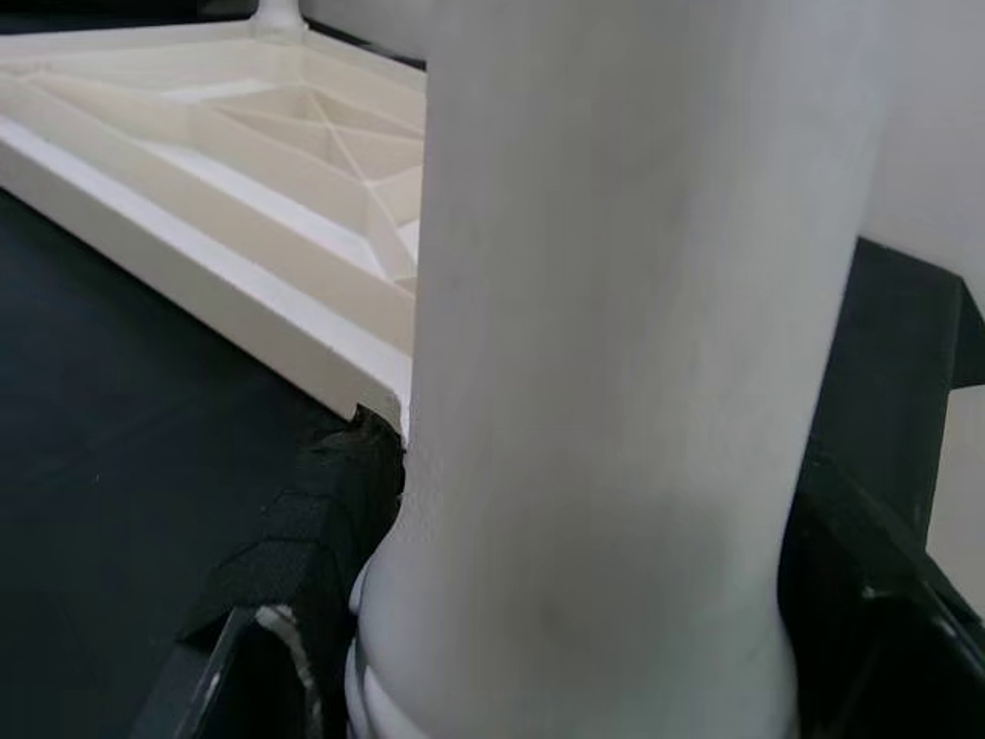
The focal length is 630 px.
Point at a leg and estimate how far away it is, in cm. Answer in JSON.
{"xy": [616, 387], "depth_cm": 5.5}
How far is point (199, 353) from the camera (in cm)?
26.7
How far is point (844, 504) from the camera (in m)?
0.066
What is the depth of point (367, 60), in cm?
55.5
